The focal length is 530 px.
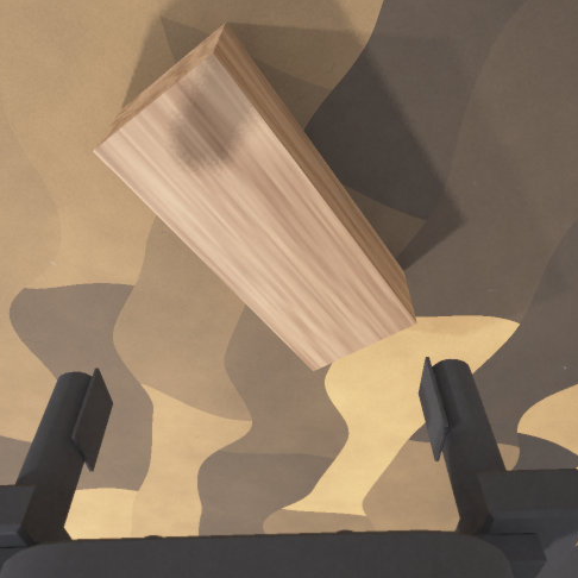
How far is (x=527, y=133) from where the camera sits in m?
0.19

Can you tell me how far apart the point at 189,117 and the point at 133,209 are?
68mm

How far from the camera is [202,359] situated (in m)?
0.26

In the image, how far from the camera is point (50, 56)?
0.561 feet

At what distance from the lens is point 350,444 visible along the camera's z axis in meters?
0.30

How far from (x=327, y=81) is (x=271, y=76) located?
0.060ft

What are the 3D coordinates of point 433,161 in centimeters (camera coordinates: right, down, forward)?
(5.2, -4.6, 19.2)

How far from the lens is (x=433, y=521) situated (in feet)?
1.18

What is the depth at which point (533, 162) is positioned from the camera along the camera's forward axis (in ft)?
0.63

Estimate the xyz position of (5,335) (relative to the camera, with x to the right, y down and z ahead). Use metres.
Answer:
(-0.136, 0.023, 0.251)

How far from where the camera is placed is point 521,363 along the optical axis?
10.19 inches

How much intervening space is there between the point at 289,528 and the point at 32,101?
0.31 metres

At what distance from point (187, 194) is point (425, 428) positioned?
0.20 m

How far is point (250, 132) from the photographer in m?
0.15

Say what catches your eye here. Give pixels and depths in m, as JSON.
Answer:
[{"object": "block", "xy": [258, 202], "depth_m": 0.167}]
